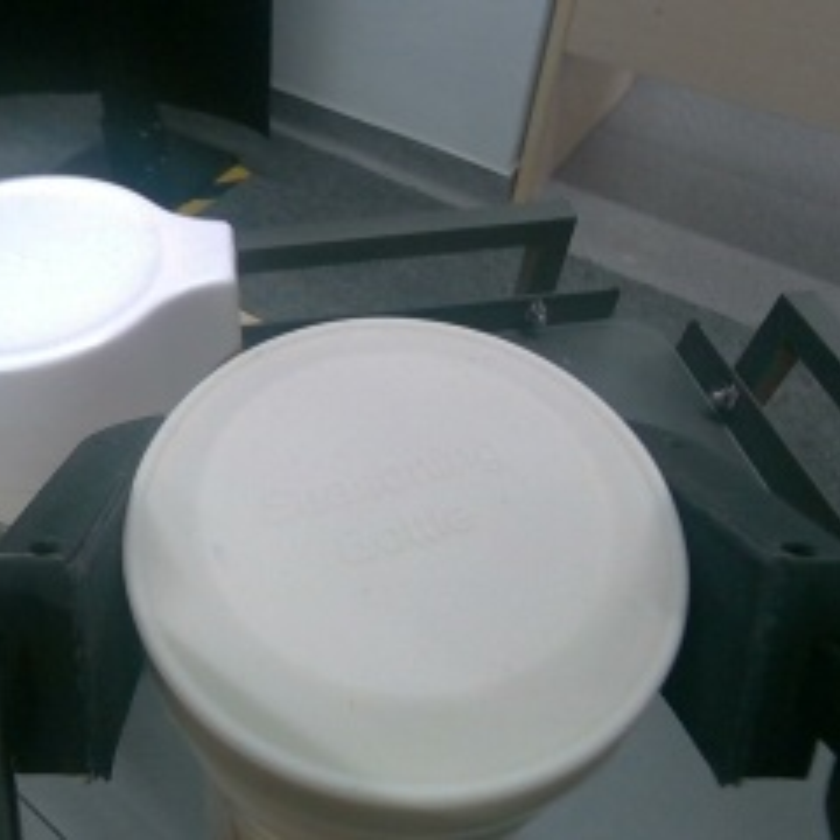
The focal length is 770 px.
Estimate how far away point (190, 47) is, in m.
1.64
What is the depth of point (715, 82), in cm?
130.6
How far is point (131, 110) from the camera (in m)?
1.61
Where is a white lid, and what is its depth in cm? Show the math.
Position in the image: (404, 554)
Opposite edges: (127, 561), (684, 561)
Size in pixels = 684 − 127 = 557 px
True size ≈ 5.9 cm
Distance from the camera = focal length × true size ÷ size in pixels = 770 × 5.9 ÷ 557 = 8.2 cm
